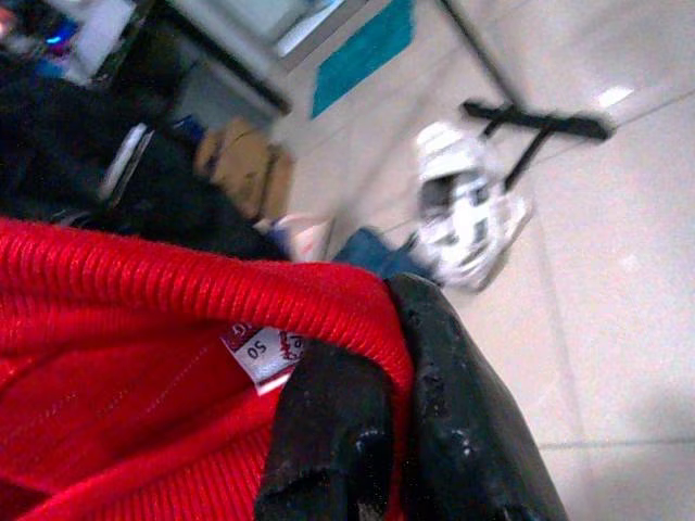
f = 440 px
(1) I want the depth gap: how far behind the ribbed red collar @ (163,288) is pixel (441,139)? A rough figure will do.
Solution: 40 in.
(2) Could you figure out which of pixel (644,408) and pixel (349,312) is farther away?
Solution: Pixel (644,408).
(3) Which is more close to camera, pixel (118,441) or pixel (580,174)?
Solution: Pixel (118,441).
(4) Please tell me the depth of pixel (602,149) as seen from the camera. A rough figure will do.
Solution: 32 in.
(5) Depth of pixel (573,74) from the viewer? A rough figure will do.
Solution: 36 in.
